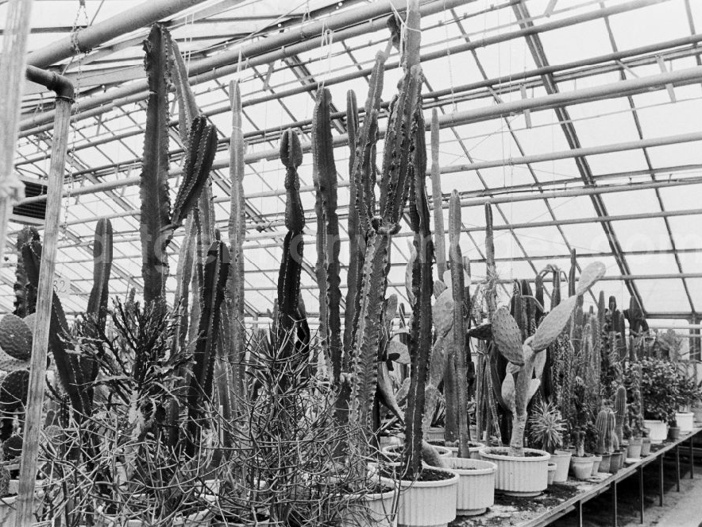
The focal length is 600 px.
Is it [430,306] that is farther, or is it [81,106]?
[81,106]

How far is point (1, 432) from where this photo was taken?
6.55 feet

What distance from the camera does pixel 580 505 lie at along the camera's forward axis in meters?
3.24

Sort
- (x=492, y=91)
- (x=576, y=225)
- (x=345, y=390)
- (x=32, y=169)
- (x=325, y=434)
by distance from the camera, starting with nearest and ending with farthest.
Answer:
(x=325, y=434)
(x=345, y=390)
(x=492, y=91)
(x=576, y=225)
(x=32, y=169)

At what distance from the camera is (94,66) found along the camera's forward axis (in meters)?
5.84

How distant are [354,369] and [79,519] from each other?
0.95m

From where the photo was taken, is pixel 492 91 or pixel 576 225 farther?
pixel 576 225

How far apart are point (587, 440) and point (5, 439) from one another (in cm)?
339

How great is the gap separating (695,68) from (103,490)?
534 cm

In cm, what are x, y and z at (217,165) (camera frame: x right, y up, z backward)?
(-163, 119, -726)

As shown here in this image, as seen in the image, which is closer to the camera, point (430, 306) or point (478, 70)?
point (430, 306)

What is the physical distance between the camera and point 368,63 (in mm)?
7886

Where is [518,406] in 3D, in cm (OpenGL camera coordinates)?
(87, -74, -310)

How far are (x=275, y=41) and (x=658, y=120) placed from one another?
18.7 ft

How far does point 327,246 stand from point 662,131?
24.2 ft

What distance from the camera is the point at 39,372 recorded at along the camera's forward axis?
106 centimetres

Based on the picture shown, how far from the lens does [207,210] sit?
6.96 ft

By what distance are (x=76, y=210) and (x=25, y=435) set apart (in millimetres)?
13477

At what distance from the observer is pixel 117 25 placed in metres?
3.02

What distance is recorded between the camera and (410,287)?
9.00 feet

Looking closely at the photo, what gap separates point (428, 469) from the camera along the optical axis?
7.64ft

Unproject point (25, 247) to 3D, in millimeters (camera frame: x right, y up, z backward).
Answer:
(-964, 47, -1754)

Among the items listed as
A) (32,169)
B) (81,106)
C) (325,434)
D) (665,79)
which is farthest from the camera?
(32,169)
